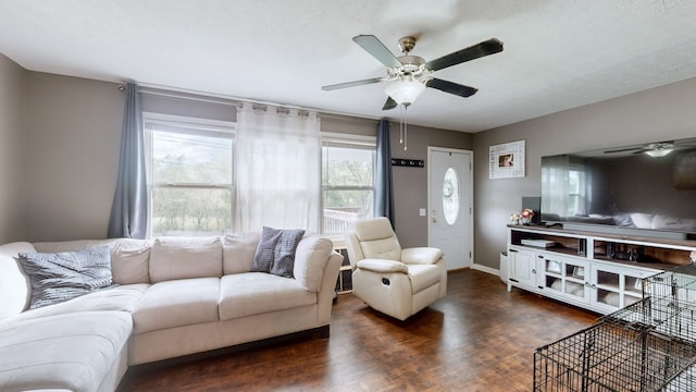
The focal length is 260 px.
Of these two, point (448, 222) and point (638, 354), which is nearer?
point (638, 354)

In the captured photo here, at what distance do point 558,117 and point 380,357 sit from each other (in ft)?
12.2

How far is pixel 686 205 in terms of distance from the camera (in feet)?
7.69

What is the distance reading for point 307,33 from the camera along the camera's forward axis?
1830 mm

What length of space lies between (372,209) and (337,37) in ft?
8.12

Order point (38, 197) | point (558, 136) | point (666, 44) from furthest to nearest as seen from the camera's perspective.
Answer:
point (558, 136) → point (38, 197) → point (666, 44)

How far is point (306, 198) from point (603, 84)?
3.40 m

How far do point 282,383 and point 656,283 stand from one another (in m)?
2.77

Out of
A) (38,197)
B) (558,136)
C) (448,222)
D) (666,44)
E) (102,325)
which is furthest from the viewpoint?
(448,222)

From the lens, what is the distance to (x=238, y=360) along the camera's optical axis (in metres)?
2.05

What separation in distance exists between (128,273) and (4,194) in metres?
1.20

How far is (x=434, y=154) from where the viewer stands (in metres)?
4.32

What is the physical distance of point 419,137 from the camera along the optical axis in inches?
165

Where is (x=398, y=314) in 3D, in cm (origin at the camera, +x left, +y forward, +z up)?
(-49, 252, -114)

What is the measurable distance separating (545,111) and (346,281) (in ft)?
11.5

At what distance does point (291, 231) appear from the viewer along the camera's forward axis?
278 cm

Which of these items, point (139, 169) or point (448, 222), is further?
point (448, 222)

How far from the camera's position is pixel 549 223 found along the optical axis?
3.46m

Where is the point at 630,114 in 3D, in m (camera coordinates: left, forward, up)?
(-3.08, 2.85, 0.88)

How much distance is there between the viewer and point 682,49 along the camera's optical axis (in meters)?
1.99

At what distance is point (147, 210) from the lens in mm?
2777

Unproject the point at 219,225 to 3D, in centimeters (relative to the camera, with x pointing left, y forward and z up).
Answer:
(152, 307, -35)

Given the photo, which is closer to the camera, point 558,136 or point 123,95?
point 123,95
